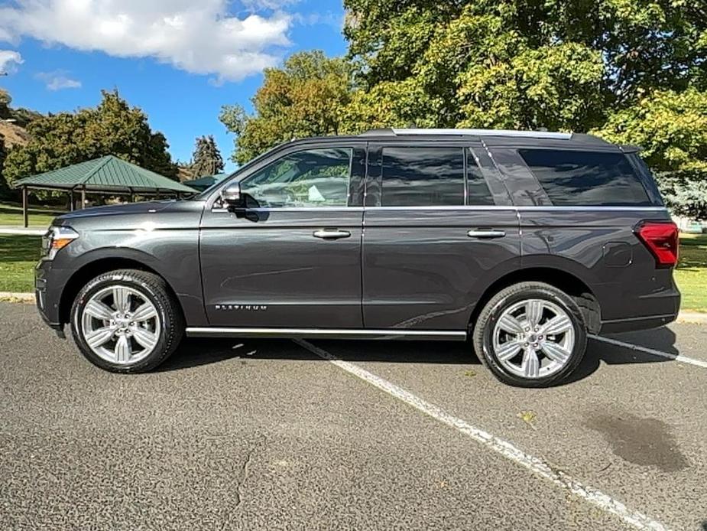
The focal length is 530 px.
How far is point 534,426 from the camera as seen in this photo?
3.51m

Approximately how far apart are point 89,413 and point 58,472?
786 millimetres

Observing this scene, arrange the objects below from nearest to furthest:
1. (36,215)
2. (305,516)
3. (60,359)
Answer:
1. (305,516)
2. (60,359)
3. (36,215)

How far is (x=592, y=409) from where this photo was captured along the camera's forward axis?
382 centimetres

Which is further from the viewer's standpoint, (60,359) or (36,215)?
(36,215)

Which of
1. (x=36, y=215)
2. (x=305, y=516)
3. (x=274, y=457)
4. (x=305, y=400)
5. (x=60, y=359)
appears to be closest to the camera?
(x=305, y=516)

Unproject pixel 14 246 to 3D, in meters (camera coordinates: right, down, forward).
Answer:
(-9.14, -0.50, 14.36)

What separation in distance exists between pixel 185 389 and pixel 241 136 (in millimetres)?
41654

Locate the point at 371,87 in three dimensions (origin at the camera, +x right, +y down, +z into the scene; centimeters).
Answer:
(48, -468, 1404)

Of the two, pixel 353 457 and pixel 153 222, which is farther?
pixel 153 222

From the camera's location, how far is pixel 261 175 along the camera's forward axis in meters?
4.32

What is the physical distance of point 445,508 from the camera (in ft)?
8.39

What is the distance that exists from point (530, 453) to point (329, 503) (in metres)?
1.29

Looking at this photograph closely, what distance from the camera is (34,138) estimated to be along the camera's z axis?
158ft

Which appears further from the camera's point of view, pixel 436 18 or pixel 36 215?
pixel 36 215

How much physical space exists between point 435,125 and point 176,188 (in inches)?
653

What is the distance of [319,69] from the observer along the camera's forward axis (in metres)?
49.9

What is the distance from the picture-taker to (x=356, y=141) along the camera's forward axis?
438 centimetres

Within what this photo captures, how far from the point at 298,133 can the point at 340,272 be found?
37.0 meters

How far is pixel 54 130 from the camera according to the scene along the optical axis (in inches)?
1886

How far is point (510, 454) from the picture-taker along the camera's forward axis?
311 cm

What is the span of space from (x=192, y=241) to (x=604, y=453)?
321cm

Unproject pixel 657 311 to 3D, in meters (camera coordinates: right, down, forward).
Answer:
(2.41, 0.37, 4.22)
